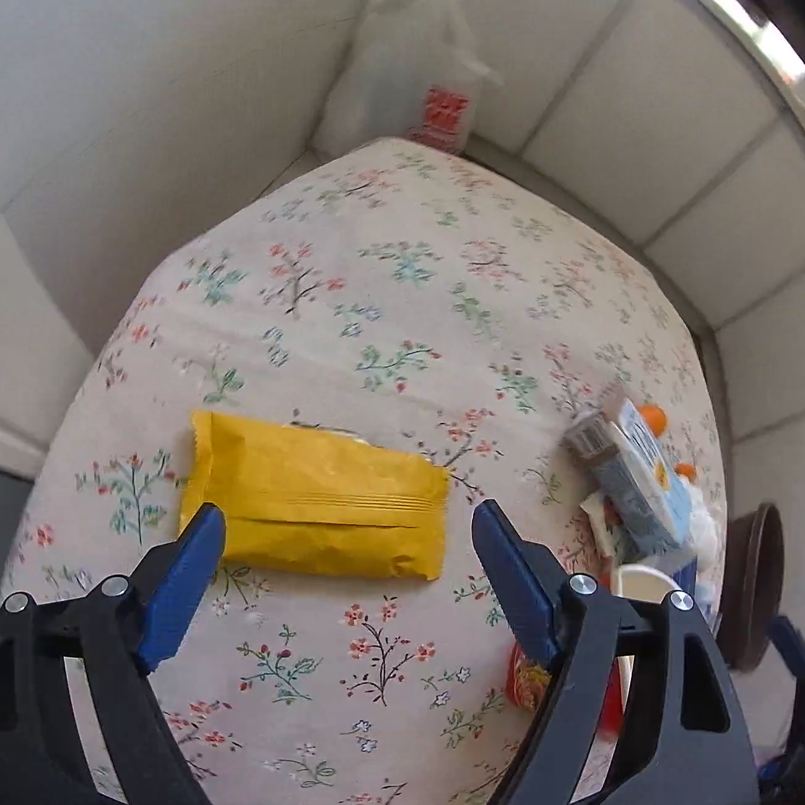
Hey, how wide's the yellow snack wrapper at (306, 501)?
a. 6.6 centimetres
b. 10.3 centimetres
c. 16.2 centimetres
a
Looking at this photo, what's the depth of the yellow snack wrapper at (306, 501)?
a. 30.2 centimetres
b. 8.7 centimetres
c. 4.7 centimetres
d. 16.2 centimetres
d
